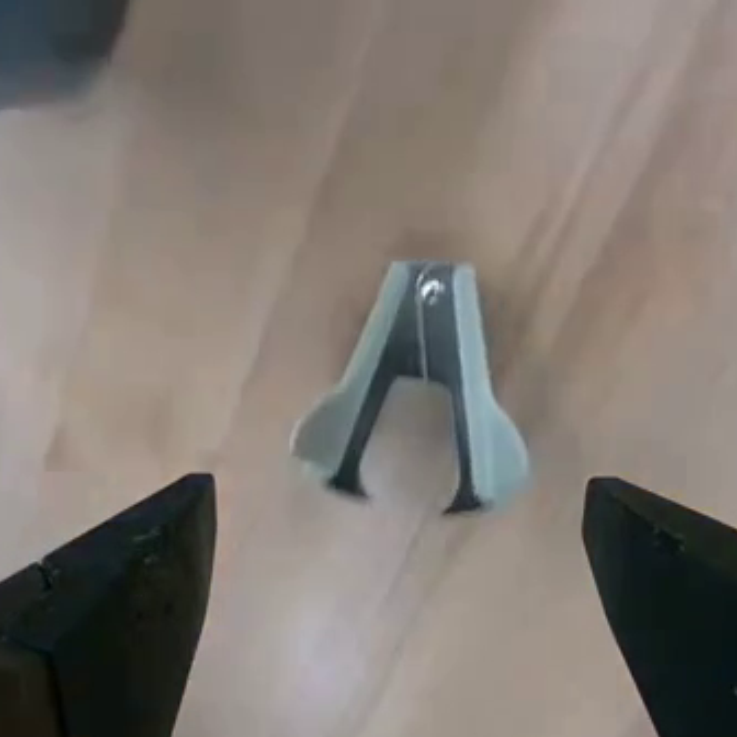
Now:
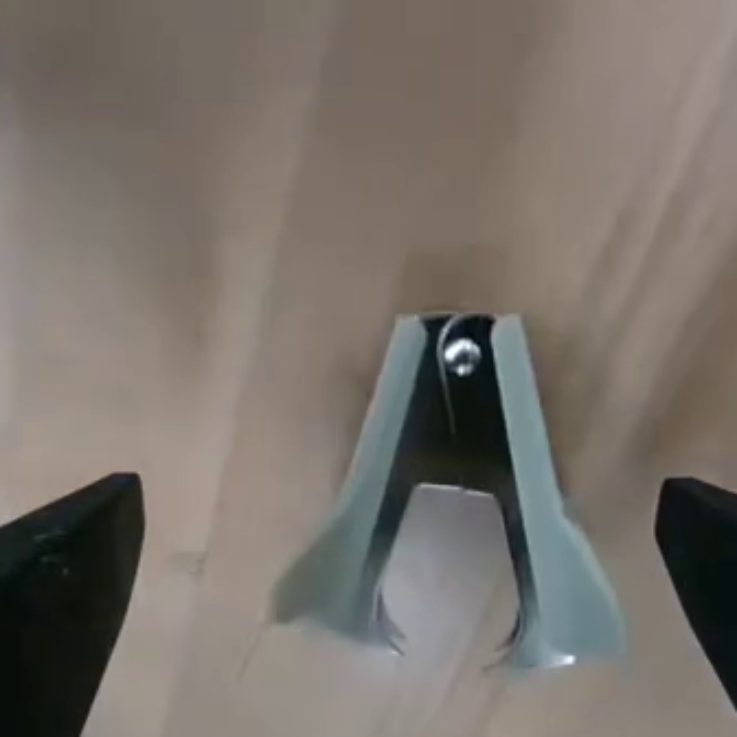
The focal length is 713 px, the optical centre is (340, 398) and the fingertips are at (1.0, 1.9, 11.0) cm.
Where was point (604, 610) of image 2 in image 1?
[518, 468]
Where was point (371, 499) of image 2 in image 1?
[361, 386]
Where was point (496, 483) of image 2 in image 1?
[449, 379]
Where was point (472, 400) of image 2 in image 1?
[437, 321]
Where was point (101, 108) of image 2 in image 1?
[202, 104]
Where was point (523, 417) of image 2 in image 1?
[470, 334]
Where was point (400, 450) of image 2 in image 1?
[384, 354]
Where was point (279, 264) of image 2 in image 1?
[310, 223]
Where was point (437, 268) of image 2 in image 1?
[418, 233]
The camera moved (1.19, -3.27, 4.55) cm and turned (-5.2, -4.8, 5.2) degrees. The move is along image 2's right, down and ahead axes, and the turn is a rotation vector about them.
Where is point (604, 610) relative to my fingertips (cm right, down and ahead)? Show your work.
Match in image 1: (518, 468)
Lens distortion: small
Without the rotation = (518, 468) rotated by (5.2, 4.8, -5.2) degrees = (585, 385)
Shift in y = 385 - 610 = -225 px
Pixels from centre = 385 - 398 = -13 px
Depth = (focal length * move down - pixels from centre * move ahead) / shift = (713 * (-3.27) - (-13) * 4.55) / (-225) = (-2331.51 - (-59.15)) / (-225) = -2272.36 / (-225) = 10.1 cm
Right of the camera = (x - centre x) * depth / focal length = (604 - 340) * 10.1 / 713 = 3.7 cm
Down from the camera = (y - centre y) * depth / focal length = (610 - 398) * 10.1 / 713 = 3.0 cm
From the fingertips = (right, down, depth) - fingertips = (3.7, 3.0, 10.1) - (1.0, 1.9, 11.0) = (2.7, 1.1, -0.9) cm
Between the fingers? maybe
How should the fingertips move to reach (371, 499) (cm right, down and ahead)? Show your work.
Match in image 1: (361, 386)
Lens distortion: small
Without the rotation = (361, 386) rotated by (5.2, 4.8, -5.2) degrees = (417, 316)
Shift in y = 316 - 499 = -183 px
Pixels from centre = 316 - 398 = -82 px
Depth = (focal length * move down - pixels from centre * move ahead) / shift = (713 * (-3.27) - (-82) * 4.55) / (-183) = (-2331.51 - (-373.1)) / (-183) = -1958.41 / (-183) = 10.7 cm
Right of the camera = (x - centre x) * depth / focal length = (371 - 340) * 10.7 / 713 = 0.5 cm
Down from the camera = (y - centre y) * depth / focal length = (499 - 398) * 10.7 / 713 = 1.5 cm
From the fingertips = (right, down, depth) - fingertips = (0.5, 1.5, 10.7) - (1.0, 1.9, 11.0) = (-0.5, -0.4, -0.3) cm
Between the fingers? yes
